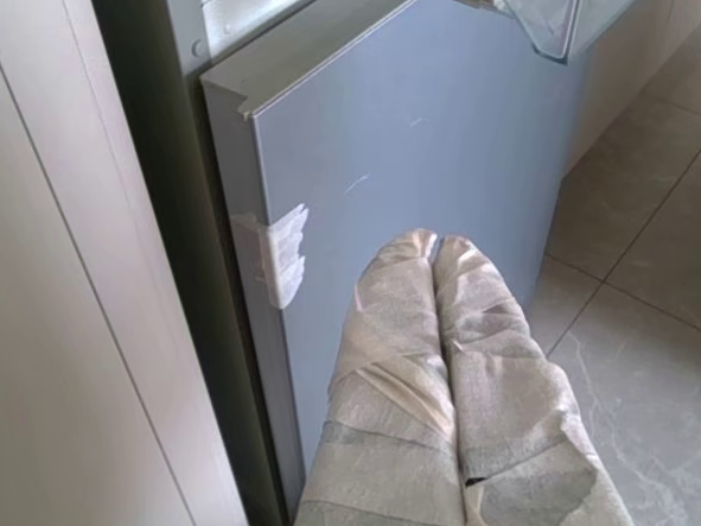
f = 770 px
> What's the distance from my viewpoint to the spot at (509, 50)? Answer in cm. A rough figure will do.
~77 centimetres.
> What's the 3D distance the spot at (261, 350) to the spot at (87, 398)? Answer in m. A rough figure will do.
~0.15 metres.
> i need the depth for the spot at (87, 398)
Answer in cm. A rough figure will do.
~59 centimetres.
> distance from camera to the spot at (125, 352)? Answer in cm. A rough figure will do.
~61 centimetres.
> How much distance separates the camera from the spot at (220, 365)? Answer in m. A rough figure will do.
~0.74 metres.
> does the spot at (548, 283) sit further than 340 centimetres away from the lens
Nope.
